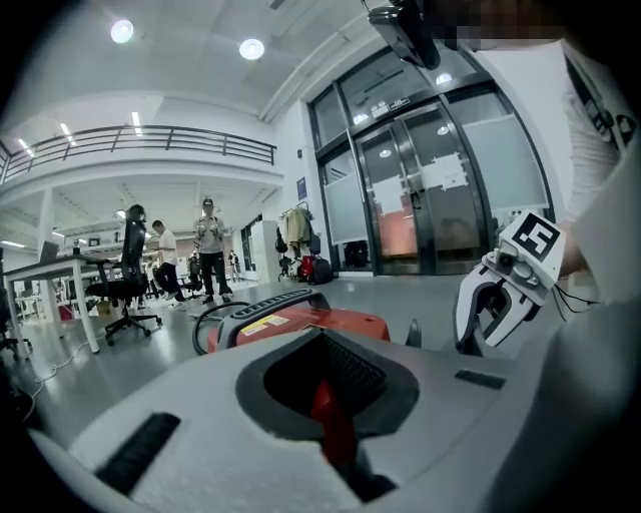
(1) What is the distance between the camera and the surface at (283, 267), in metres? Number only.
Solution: 3.31
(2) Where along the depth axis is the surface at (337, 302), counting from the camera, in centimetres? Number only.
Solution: 151
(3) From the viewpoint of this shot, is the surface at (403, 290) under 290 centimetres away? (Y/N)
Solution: Y
